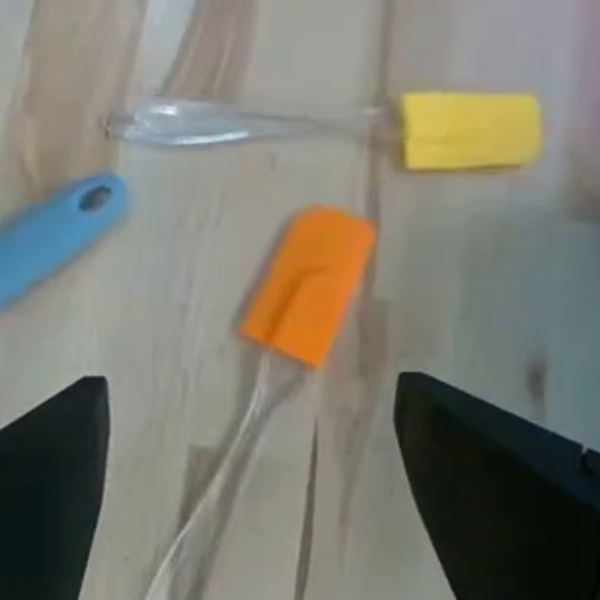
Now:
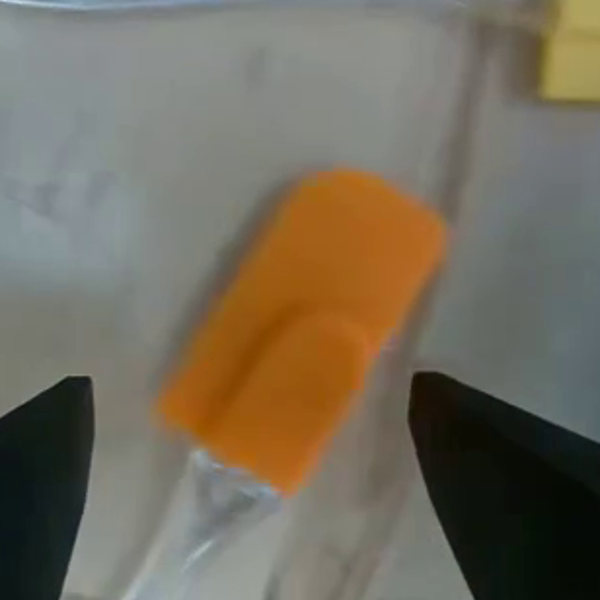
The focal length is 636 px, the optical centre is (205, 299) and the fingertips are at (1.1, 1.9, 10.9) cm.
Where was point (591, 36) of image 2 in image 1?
[426, 139]
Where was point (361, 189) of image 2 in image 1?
[330, 213]
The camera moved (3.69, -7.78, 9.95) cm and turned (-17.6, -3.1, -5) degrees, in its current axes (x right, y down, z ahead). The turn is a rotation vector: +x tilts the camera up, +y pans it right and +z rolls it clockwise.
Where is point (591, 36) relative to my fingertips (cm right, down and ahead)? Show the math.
Same point in image 1: (426, 139)
Lens distortion: small
Without the rotation = (426, 139) rotated by (17.6, 3.1, 5) degrees = (524, -74)
Shift in y = -74 - 36 = -110 px
Pixels from centre = -74 - 299 = -373 px
Depth = (focal length · move down - pixels from centre · move ahead) / shift = (636 · (-7.78) - (-373) · 9.95) / (-110) = (-4948.08 - (-3711.35)) / (-110) = -1236.73 / (-110) = 11.2 cm
Right of the camera = (x - centre x) · depth / focal length = (591 - 205) · 11.2 / 636 = 6.8 cm
Down from the camera = (y - centre y) · depth / focal length = (36 - 299) · 11.2 / 636 = -4.6 cm
Offset = (right, down, depth) - fingertips = (6.8, -4.6, 11.2) - (1.1, 1.9, 10.9) = (5.7, -6.5, 0.3) cm
Between the fingers? no
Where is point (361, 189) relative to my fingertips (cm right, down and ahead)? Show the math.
Same point in image 1: (330, 213)
Lens distortion: small
Without the rotation = (330, 213) rotated by (17.6, 3.1, 5) degrees = (397, 11)
Shift in y = 11 - 189 = -178 px
Pixels from centre = 11 - 299 = -288 px
Depth = (focal length · move down - pixels from centre · move ahead) / shift = (636 · (-7.78) - (-288) · 9.95) / (-178) = (-4948.08 - (-2865.6)) / (-178) = -2082.48 / (-178) = 11.7 cm
Right of the camera = (x - centre x) · depth / focal length = (361 - 205) · 11.7 / 636 = 2.9 cm
Down from the camera = (y - centre y) · depth / focal length = (189 - 299) · 11.7 / 636 = -2.0 cm
Offset = (right, down, depth) - fingertips = (2.9, -2.0, 11.7) - (1.1, 1.9, 10.9) = (1.8, -3.9, 0.8) cm
Between the fingers? no
